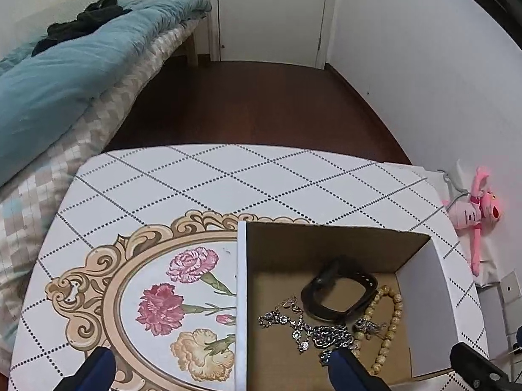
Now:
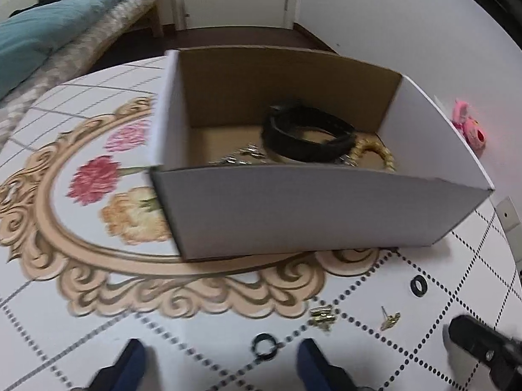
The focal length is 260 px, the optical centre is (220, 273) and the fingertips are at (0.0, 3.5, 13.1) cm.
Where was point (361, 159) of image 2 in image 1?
[376, 307]
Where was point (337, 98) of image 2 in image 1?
[370, 256]
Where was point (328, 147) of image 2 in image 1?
[352, 314]
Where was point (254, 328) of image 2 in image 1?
out of view
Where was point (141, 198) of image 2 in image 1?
[205, 341]
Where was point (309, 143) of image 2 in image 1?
[337, 312]
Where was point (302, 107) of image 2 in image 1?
[340, 269]
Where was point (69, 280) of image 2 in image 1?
out of view
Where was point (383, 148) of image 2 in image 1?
[396, 294]
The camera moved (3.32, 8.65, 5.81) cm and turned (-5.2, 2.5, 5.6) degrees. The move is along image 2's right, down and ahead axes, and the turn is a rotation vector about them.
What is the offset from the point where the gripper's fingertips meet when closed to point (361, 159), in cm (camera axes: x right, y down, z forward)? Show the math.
Same point in image 1: (376, 307)
Lens distortion: too large to triangulate
Estimated depth ≈ 16.5 cm
Right of the camera ≈ 10.9 cm
Down from the camera ≈ -8.7 cm
From the fingertips = (right, down, depth) - fingertips = (10.9, -8.7, 16.5) - (0.0, 3.5, 13.1) = (10.9, -12.2, 3.4) cm
Between the fingers? no
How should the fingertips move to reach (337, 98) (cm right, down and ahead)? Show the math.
Same point in image 1: (370, 256)
Lens distortion: too large to triangulate
Estimated depth ≈ 15.1 cm
Right of the camera ≈ 8.9 cm
Down from the camera ≈ -13.4 cm
From the fingertips = (right, down, depth) - fingertips = (8.9, -13.4, 15.1) - (0.0, 3.5, 13.1) = (8.9, -16.9, 2.0) cm
Between the fingers? no
